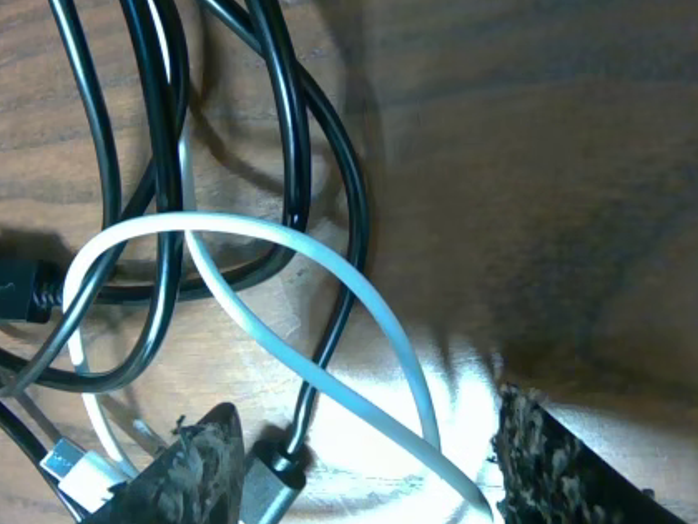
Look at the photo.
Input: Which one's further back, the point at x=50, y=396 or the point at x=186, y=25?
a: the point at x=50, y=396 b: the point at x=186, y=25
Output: a
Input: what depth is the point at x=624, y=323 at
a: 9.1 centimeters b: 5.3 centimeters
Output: a
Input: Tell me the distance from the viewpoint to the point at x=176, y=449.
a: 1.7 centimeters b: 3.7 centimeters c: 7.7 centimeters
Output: c
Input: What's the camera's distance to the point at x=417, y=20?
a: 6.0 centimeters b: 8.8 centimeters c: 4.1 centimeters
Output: b
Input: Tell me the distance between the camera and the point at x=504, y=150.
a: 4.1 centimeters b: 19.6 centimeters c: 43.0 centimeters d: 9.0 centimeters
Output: d
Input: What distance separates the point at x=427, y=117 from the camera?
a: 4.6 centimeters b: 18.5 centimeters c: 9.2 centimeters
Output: c
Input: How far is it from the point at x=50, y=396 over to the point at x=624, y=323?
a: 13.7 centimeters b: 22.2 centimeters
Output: a
